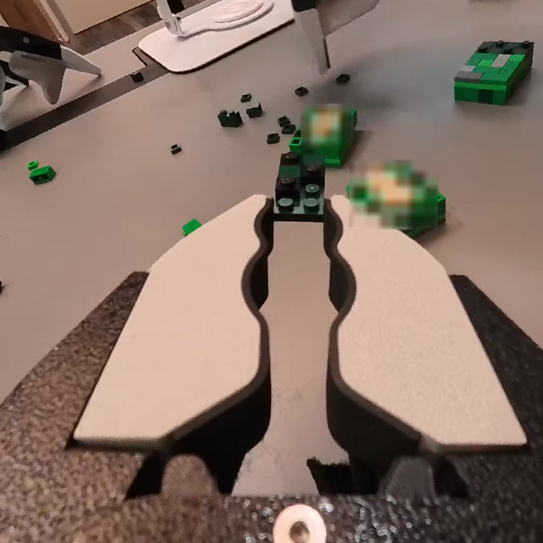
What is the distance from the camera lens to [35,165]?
1.238ft

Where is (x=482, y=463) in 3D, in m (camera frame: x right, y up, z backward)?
(0.030, -0.026, -0.062)

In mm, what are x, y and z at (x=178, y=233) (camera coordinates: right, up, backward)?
(-56, 24, -264)

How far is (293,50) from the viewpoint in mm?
392

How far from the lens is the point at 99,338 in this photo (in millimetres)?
82

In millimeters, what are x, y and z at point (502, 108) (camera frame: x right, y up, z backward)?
(142, 101, -252)

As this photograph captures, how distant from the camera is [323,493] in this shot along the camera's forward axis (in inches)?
6.03

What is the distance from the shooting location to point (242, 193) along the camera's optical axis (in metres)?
0.272

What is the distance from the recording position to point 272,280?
0.719 ft

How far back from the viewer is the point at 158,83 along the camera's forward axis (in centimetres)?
43.0

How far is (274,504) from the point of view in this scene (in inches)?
2.18

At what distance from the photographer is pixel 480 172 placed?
224mm
